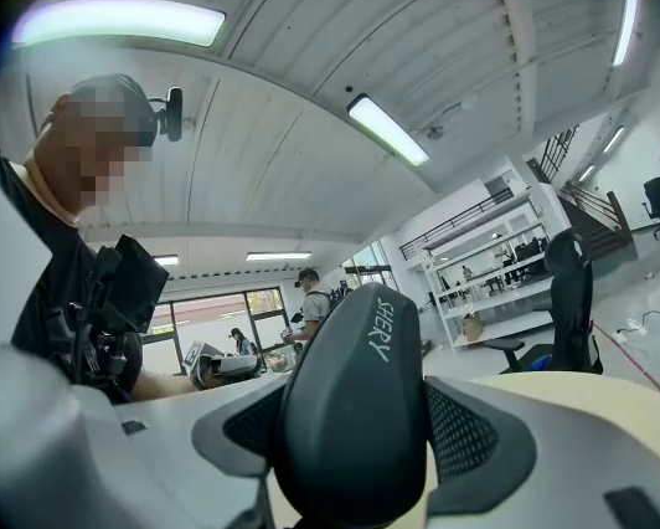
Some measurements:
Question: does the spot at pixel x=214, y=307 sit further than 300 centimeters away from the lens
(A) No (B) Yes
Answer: B

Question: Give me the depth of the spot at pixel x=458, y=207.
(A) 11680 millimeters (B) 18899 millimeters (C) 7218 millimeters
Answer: C

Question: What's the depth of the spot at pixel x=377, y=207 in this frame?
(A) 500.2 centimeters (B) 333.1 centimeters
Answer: B

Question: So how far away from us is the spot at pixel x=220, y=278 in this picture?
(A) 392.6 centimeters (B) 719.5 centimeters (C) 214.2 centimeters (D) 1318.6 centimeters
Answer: A

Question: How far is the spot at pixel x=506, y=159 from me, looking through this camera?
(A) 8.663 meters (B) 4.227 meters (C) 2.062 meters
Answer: C

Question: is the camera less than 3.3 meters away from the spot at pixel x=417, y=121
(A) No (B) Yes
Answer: B

